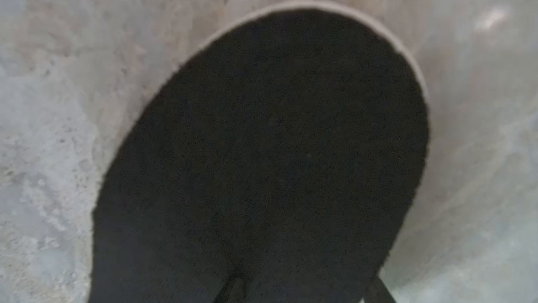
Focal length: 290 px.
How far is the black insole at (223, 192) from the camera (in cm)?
8.1
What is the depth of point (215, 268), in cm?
9.1
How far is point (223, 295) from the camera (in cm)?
8.4
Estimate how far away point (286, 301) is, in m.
0.095
